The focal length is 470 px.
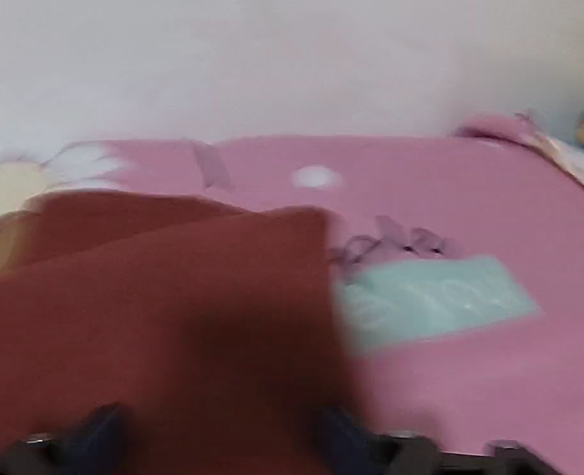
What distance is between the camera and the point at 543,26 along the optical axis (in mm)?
449

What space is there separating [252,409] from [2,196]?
0.259m

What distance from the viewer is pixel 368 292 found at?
0.231m

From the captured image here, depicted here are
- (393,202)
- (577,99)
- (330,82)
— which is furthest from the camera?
(577,99)

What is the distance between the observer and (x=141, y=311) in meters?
0.170

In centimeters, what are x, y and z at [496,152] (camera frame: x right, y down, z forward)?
(18.9, -8.1, 40.6)

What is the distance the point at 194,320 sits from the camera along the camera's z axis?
169mm

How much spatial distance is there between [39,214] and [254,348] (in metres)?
0.170

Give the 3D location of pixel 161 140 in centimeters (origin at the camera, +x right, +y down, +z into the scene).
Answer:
(-10.5, -8.2, 38.1)

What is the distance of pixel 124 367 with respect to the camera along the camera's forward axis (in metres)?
0.149

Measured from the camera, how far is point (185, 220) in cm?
24.7

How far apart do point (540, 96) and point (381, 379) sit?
1.534ft

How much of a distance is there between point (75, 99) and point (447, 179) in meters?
0.291

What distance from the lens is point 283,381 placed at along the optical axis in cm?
15.4

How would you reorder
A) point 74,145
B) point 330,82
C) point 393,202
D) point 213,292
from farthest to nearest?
point 330,82, point 74,145, point 393,202, point 213,292

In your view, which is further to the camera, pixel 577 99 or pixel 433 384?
pixel 577 99

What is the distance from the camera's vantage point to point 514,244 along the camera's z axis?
0.924ft

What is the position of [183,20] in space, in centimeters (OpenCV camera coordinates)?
(-7.8, -17.2, 33.9)

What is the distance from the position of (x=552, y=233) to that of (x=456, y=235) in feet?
0.278

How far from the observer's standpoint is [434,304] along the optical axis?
227 mm

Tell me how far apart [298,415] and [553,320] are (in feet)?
0.529

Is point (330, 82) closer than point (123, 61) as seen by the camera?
No

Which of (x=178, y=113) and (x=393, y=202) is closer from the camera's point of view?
(x=393, y=202)
